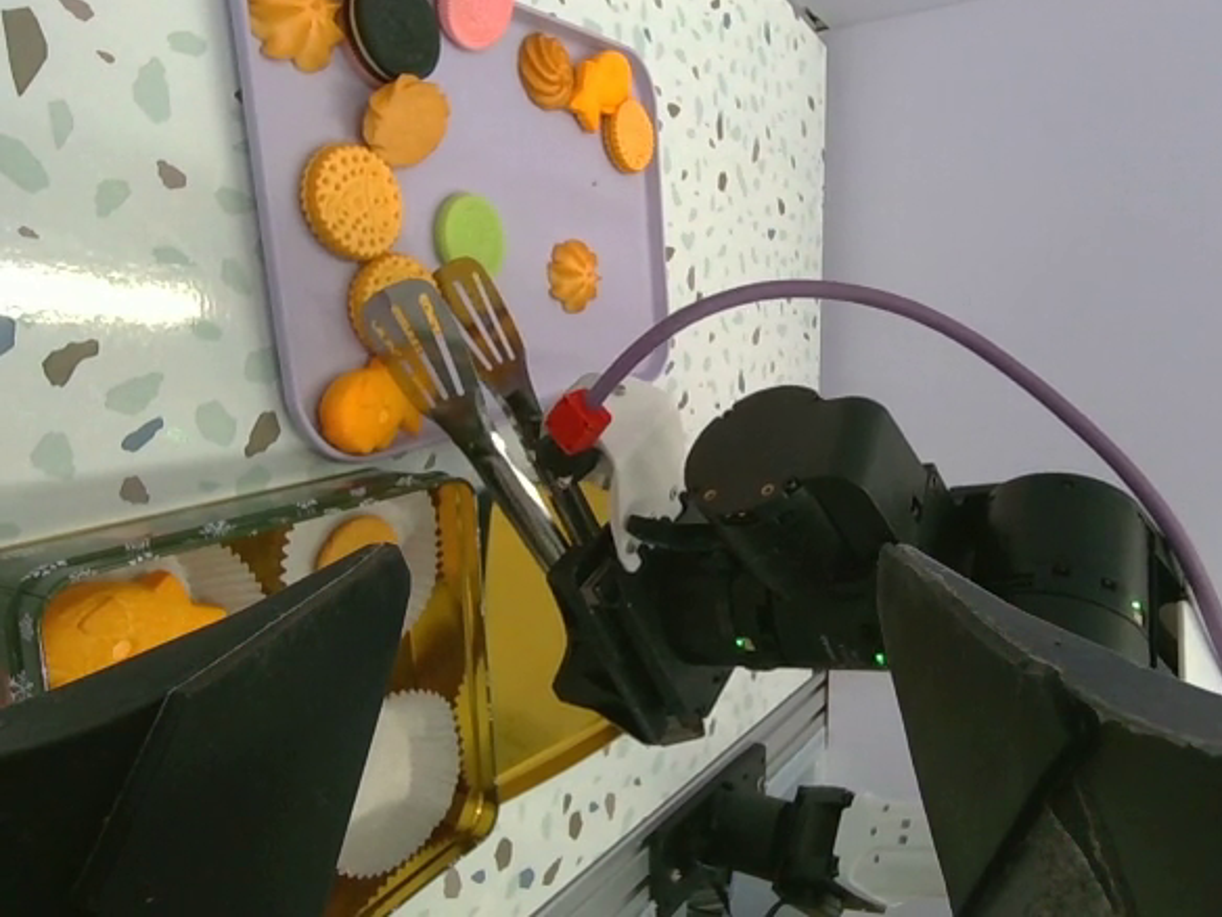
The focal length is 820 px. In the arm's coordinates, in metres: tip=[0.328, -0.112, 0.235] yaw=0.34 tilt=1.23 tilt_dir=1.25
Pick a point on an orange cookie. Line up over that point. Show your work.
Orange cookie: at (350, 189)
Going straight down, the gripper lands at: (42, 492)
Offset right in the picture ~ 0.106 m
Offset up in the picture ~ 0.122 m
Picture right, in the arm's axes = (cos(yaw), sin(yaw)) = (cos(0.34), sin(0.34)) = (0.943, 0.333)
Picture up, in the arm's axes = (-sin(yaw), cos(yaw)) = (-0.333, 0.943)
Move = offset right * picture right + offset up * picture up = 0.106 * (0.943, 0.333) + 0.122 * (-0.333, 0.943) = (0.059, 0.150) m
Target = tip + move = (0.328, -0.112) + (0.059, 0.150) = (0.387, 0.038) m
Distance to move = sqrt(0.059**2 + 0.150**2) = 0.161 m
Lined up already (within 0.02 m)? 0.161 >= 0.02, so no
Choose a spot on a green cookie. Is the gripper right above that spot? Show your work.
Green cookie: at (467, 231)
Going straight down, the gripper lands at: (42, 492)
Offset right in the picture ~ 0.180 m
Offset up in the picture ~ 0.119 m
Picture right, in the arm's axes = (cos(yaw), sin(yaw)) = (cos(0.34), sin(0.34)) = (0.943, 0.333)
Picture up, in the arm's axes = (-sin(yaw), cos(yaw)) = (-0.333, 0.943)
Move = offset right * picture right + offset up * picture up = 0.180 * (0.943, 0.333) + 0.119 * (-0.333, 0.943) = (0.130, 0.172) m
Target = tip + move = (0.328, -0.112) + (0.130, 0.172) = (0.458, 0.060) m
Distance to move = sqrt(0.130**2 + 0.172**2) = 0.216 m
Lined up (within 0.02 m)? 0.216 >= 0.02, so no
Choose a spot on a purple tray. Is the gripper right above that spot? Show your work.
Purple tray: at (547, 172)
Going straight down, the gripper lands at: (42, 492)
Offset right in the picture ~ 0.249 m
Offset up in the picture ~ 0.168 m
Picture right, in the arm's axes = (cos(yaw), sin(yaw)) = (cos(0.34), sin(0.34)) = (0.943, 0.333)
Picture up, in the arm's axes = (-sin(yaw), cos(yaw)) = (-0.333, 0.943)
Move = offset right * picture right + offset up * picture up = 0.249 * (0.943, 0.333) + 0.168 * (-0.333, 0.943) = (0.179, 0.241) m
Target = tip + move = (0.328, -0.112) + (0.179, 0.241) = (0.507, 0.129) m
Distance to move = sqrt(0.179**2 + 0.241**2) = 0.300 m
Lined up (within 0.02 m)? 0.300 >= 0.02, so no
